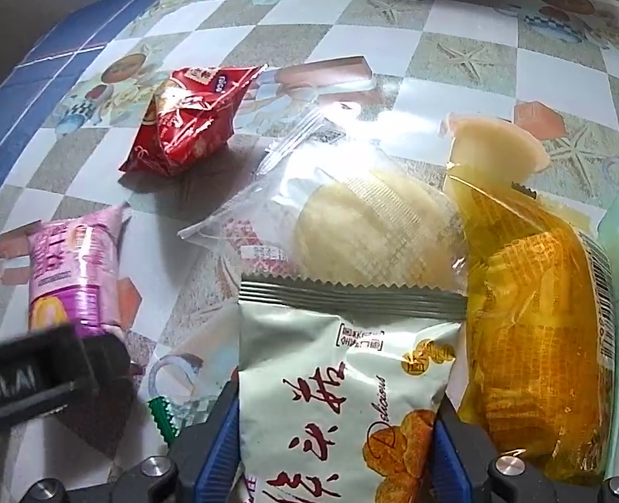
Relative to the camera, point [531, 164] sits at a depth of 13.9 cm.
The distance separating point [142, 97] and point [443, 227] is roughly 24.9 cm.
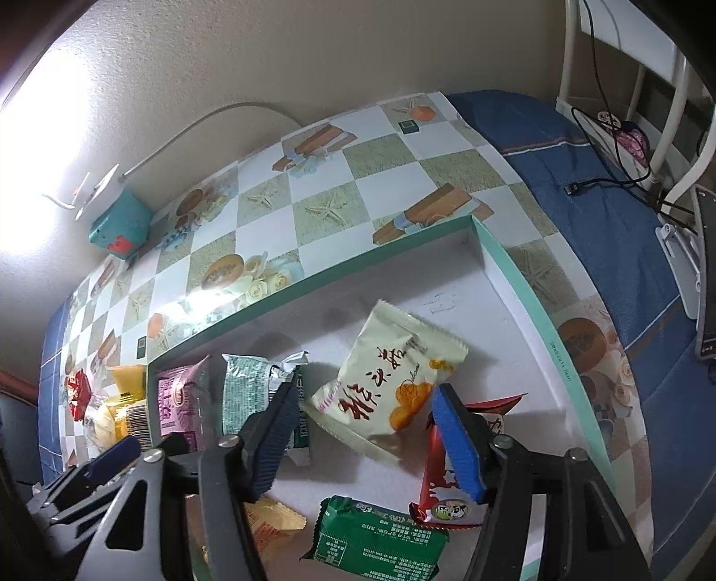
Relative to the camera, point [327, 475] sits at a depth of 15.5 cm.
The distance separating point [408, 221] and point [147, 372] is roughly 26.0 cm.
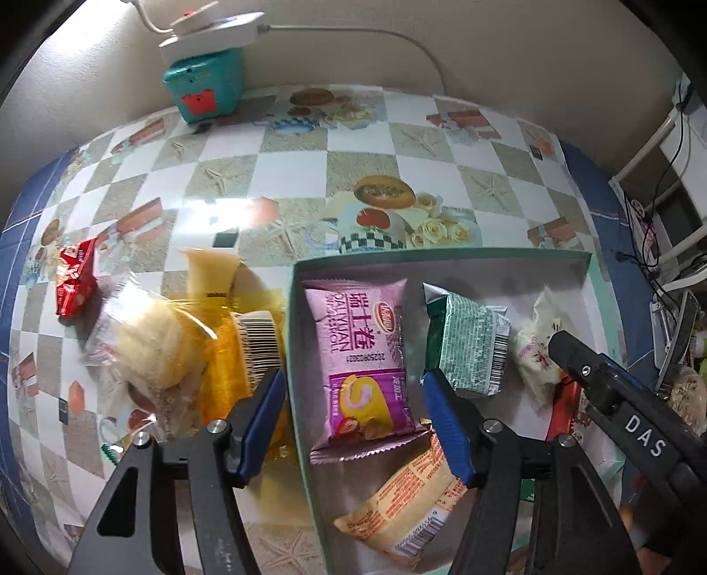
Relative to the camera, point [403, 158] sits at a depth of 23.7 cm.
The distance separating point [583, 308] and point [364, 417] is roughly 25.4 cm.
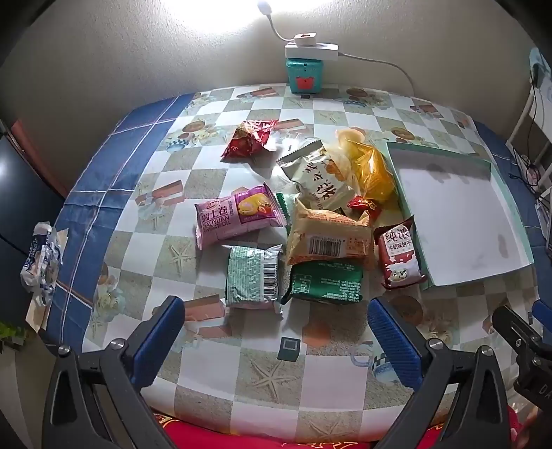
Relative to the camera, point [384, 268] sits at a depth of 21.0 cm.
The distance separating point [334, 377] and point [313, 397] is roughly 3.1 cm.
